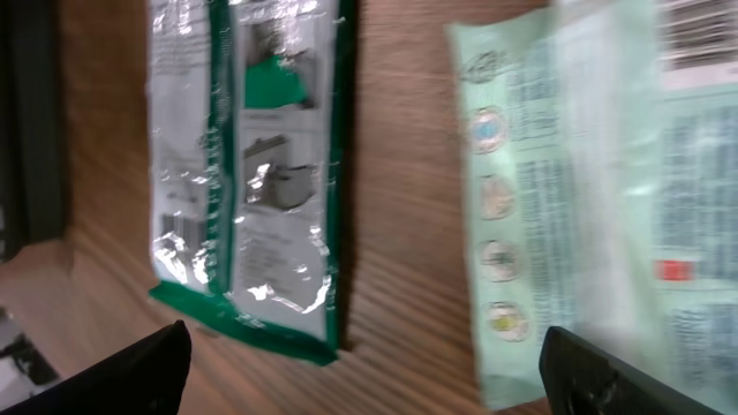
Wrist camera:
the green packet @ (251, 59) depth	174 mm
the barcode @ (180, 226) distance along gripper axis	118 mm
Wrist-cam up/down from the tool axis toward the green packet @ (251, 59)	up
the green packet @ (251, 59) offset from gripper (L/R)	left 54 mm
the barcode @ (180, 226) left/right of gripper	left
